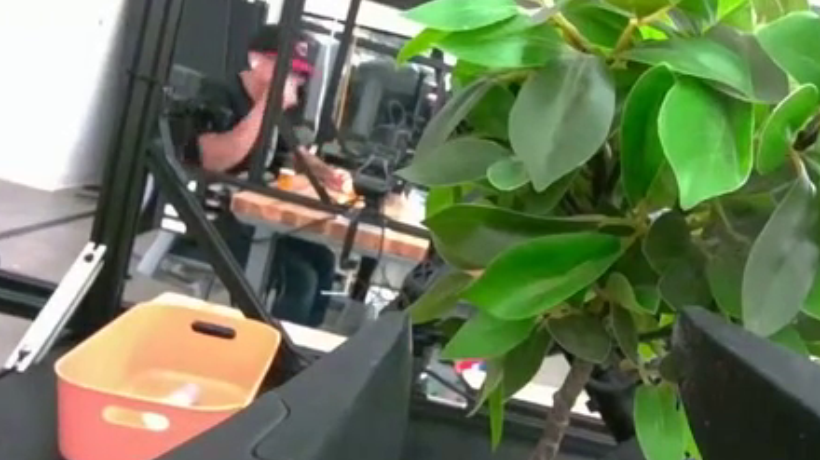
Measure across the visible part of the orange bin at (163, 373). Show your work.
Actual size ≈ 22.5 cm
Opposite edges: (59, 430), (254, 322)
Size in the image = √((254 − 59)² + (430 − 322)²) = 223 px
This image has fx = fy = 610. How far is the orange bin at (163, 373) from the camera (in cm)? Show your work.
Distance = focal length × actual size ÷ size in the image = 610 × 22.5 ÷ 223 = 61.5 cm
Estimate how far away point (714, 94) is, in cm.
19.1
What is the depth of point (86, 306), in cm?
67.9
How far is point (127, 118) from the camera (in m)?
0.664
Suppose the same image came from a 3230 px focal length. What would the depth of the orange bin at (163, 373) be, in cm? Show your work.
Distance = focal length × actual size ÷ size in the image = 3230 × 22.5 ÷ 223 = 325.9 cm
